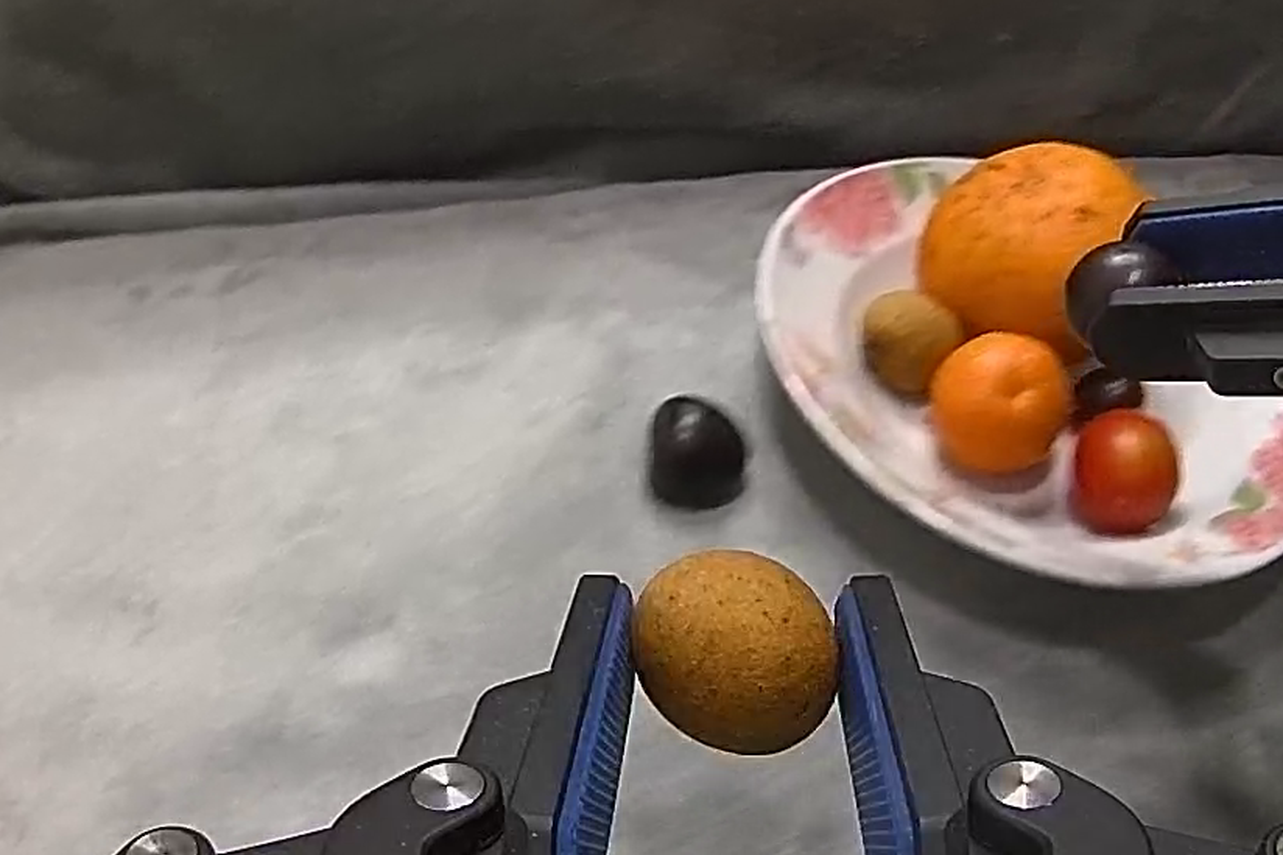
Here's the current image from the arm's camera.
To touch the dark small fruit at <696, 450> and then the red tomato at <1121, 457>, should the gripper travel to the left or right?
right
As the camera sees it, on which side, right or left, is the red tomato at <1121, 457> free to be touched without a sideways swipe also catching the dark small fruit at <696, 450>?
right
With only the camera's flash lighting them and equally reflective surfaces, which should I tell someone will look brighter, the red tomato at <1121, 457> or the round brown fruit at <732, 640>?
the round brown fruit
